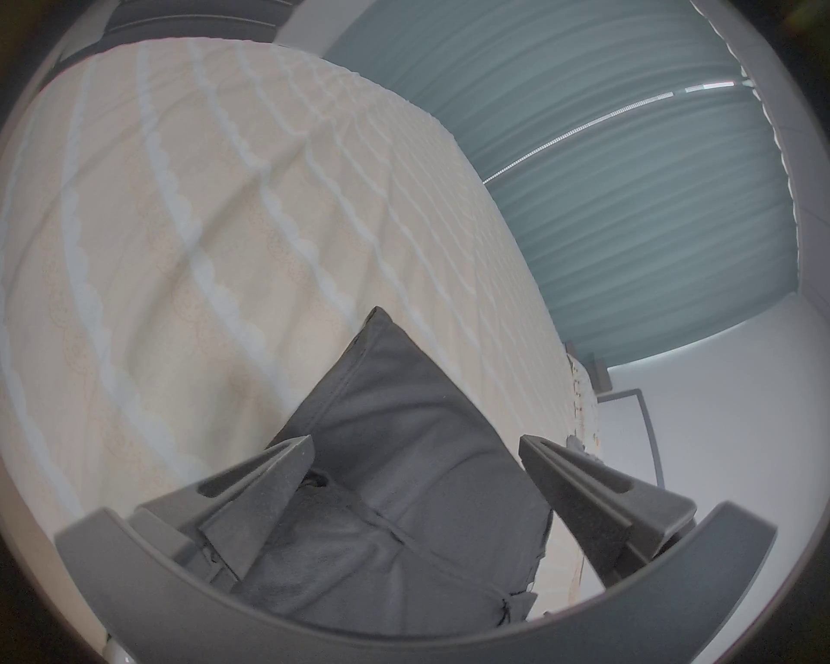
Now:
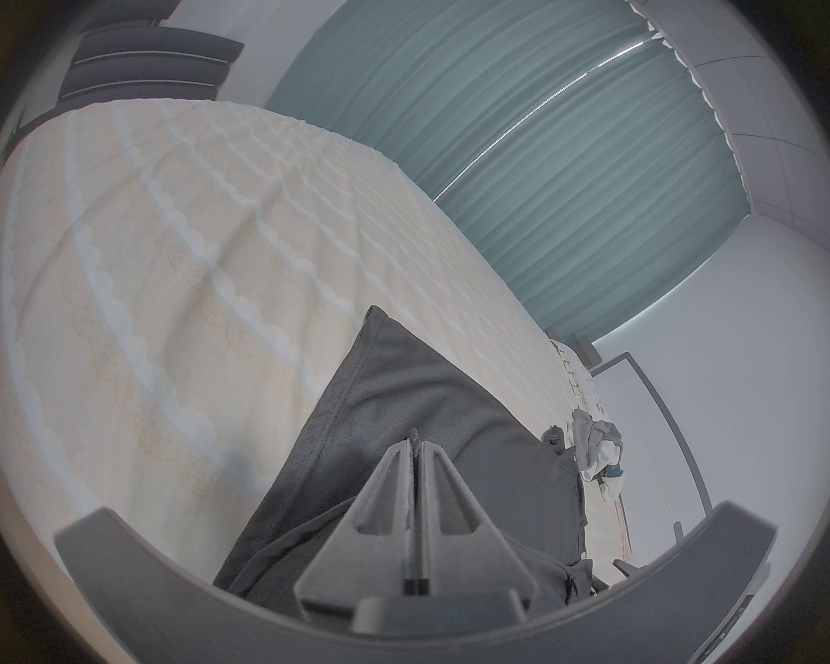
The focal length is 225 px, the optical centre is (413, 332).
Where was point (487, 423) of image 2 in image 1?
[474, 452]
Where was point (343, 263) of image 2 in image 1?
[356, 247]
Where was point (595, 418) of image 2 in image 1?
[588, 449]
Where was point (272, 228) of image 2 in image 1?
[280, 196]
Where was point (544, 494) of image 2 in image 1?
[509, 526]
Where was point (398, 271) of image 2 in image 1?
[422, 263]
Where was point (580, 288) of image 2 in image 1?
[612, 310]
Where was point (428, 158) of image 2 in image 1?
[487, 135]
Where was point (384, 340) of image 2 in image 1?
[381, 351]
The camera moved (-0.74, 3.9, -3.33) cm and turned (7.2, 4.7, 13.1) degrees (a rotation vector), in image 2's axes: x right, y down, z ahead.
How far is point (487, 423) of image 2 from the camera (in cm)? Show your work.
In image 1: (474, 452)
Lens distortion: too large to triangulate
Depth by eye ~ 26.0 cm
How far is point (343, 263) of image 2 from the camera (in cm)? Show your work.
In image 1: (356, 247)
Lens distortion: small
Corrected for the turn = (356, 247) rotated by (-7.2, -4.7, -13.1) degrees = (324, 293)
Shift in y = 293 - 263 = 30 px
Pixels from centre = 293 - 332 = -39 px
Depth = (focal length * move down - pixels from centre * move ahead) / shift = (225 * 3.9 - (-39) * (-3.33)) / 30 = (877.5 - 129.87) / 30 = 747.63 / 30 = 24.9 cm
